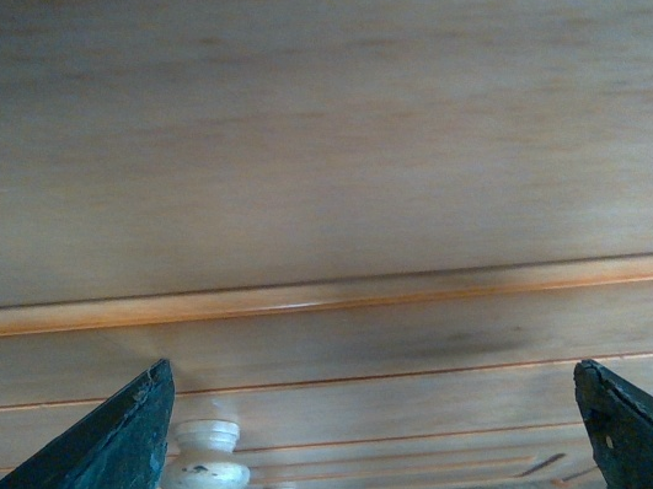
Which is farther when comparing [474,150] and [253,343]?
[253,343]

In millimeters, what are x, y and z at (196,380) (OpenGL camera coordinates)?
(-29, -30, -107)

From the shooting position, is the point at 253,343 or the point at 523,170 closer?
the point at 523,170

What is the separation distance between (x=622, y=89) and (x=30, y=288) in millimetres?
88

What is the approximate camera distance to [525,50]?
0.052 metres

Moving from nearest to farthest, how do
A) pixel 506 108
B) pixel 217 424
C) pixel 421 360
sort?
pixel 506 108
pixel 421 360
pixel 217 424

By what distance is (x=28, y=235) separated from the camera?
68 mm

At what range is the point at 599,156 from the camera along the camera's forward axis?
0.062m

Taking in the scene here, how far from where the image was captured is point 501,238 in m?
0.072

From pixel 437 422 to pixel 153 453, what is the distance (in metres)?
0.090

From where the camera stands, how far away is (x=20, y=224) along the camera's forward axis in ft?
0.218

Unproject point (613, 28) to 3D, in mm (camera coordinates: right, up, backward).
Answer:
(30, 22, -51)

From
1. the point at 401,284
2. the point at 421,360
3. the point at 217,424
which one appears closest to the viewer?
the point at 401,284

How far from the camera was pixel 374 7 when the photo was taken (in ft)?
0.160

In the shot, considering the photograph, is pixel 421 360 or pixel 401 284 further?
pixel 421 360

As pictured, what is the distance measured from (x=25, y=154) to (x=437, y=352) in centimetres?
7.9

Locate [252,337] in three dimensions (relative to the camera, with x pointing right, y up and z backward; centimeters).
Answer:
(-1.4, -1.7, -9.0)

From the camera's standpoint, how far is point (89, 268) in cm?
7.5

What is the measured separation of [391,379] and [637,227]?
0.061 metres

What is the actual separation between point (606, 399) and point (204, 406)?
0.298 ft

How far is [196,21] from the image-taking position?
0.161 feet

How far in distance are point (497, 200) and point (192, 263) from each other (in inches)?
1.78

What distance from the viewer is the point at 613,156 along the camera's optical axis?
6.2 cm
